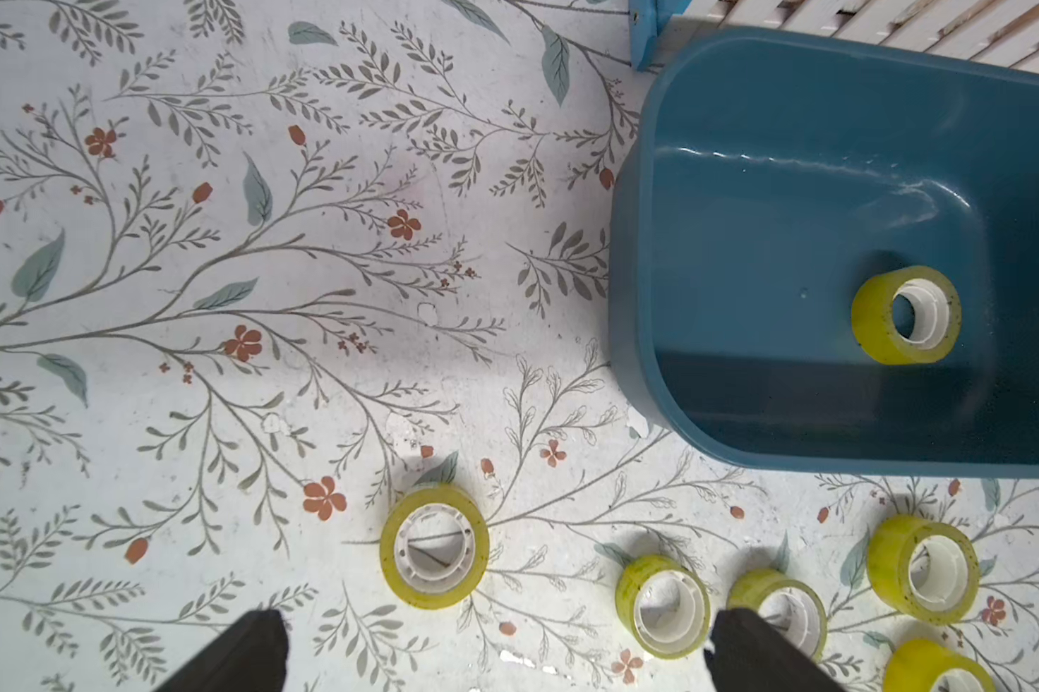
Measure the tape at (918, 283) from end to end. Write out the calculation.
Real span ≈ 5.6 cm
Edges: (851, 318), (961, 312)
Span in the image = √((961 − 851)² + (318 − 312)²) = 110 px
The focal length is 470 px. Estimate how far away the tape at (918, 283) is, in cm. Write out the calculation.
Depth = focal length × real span ÷ span in the image = 470 × 5.6 ÷ 110 = 23.9 cm
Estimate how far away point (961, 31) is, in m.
0.248
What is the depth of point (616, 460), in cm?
24.0
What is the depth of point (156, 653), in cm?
20.5
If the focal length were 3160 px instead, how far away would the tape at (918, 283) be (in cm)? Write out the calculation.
Depth = focal length × real span ÷ span in the image = 3160 × 5.6 ÷ 110 = 160.9 cm
